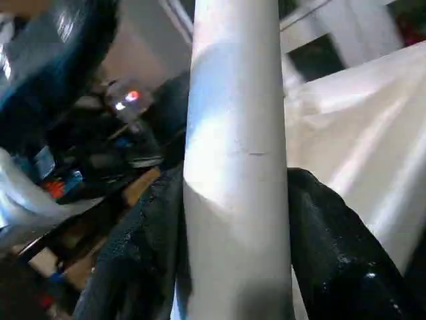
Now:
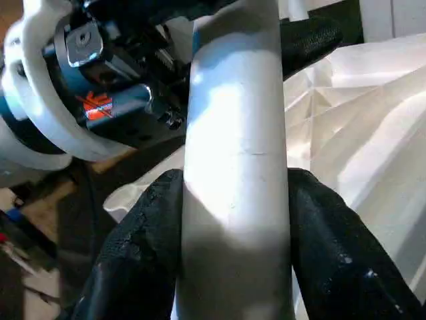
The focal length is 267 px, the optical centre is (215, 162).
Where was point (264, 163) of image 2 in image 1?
moved
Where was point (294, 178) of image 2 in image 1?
on the gripper
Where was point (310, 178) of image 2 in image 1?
on the gripper
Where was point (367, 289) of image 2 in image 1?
on the gripper
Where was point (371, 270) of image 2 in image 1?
on the gripper
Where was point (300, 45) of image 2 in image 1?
hidden
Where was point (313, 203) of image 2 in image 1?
on the gripper
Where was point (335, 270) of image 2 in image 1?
on the gripper
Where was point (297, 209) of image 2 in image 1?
on the gripper
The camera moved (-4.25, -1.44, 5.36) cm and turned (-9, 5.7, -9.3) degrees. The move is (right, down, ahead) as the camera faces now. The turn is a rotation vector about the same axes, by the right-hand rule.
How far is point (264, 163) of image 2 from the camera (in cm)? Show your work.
Same point in image 1: it moved, so can't triangulate
Estimated depth ≈ 8.9 cm
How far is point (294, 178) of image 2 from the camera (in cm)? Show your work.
Same point in image 1: it moves with the camera, so can't triangulate
Estimated depth ≈ 9.5 cm
